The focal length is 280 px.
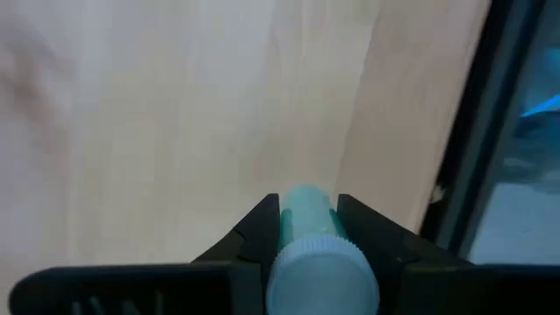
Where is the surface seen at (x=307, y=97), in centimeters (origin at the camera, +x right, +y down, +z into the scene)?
(1.2, -3.0, 13.7)

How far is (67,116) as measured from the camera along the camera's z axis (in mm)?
147

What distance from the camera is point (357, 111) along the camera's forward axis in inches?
5.40

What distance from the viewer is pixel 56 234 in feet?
0.522

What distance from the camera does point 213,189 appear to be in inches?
5.85

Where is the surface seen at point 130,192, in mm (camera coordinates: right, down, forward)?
(-82, 17, 152)

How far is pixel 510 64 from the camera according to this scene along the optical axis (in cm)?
12.6

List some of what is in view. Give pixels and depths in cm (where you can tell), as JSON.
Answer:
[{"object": "small pale medicine bottle", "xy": [305, 229]}, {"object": "cap", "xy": [321, 273], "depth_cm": 5.5}]

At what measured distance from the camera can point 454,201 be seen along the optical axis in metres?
0.139

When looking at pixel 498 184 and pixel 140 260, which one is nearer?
pixel 498 184

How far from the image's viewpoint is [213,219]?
0.151 meters

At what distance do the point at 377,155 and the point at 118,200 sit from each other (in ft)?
0.457

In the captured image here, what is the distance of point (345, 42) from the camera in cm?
13.2

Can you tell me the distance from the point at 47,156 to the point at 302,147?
0.137 m

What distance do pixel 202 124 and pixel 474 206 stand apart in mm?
140
